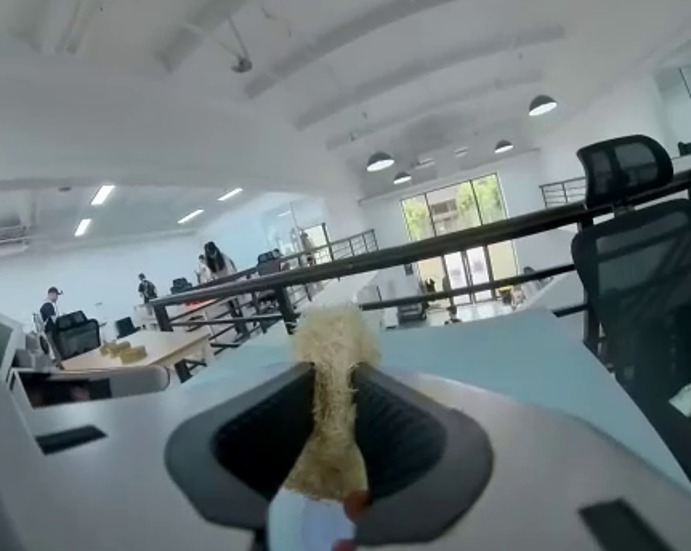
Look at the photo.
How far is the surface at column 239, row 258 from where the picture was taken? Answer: 5.72 m
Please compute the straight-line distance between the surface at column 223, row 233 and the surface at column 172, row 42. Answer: 4.75 m
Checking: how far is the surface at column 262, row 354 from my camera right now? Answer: 0.90 m
